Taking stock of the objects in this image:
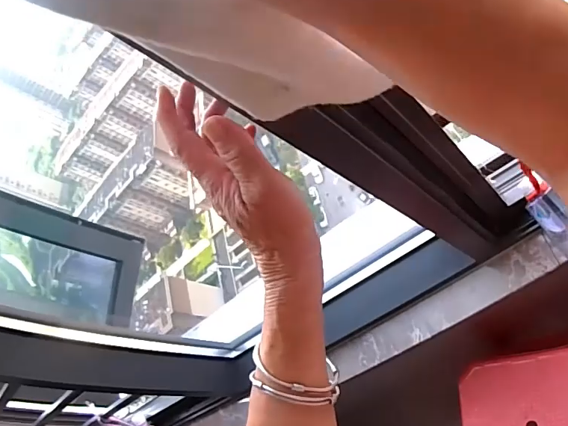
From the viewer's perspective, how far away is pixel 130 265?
117.9 cm

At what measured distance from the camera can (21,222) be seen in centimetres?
112.9

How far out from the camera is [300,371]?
0.936 feet

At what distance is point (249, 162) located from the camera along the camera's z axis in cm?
26.9

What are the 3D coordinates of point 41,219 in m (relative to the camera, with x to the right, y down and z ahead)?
(-0.662, 0.010, 1.115)

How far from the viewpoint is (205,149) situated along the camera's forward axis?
0.928ft

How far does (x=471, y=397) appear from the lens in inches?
29.85

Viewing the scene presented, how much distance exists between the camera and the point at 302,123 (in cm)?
33.4

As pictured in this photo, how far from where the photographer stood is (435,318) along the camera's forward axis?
2.257 ft

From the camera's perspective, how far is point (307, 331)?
0.291 metres

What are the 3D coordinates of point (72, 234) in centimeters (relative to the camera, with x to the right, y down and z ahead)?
(-56.4, 4.7, 111.6)

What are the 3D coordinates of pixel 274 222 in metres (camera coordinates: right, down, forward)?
(-0.006, 0.006, 0.276)
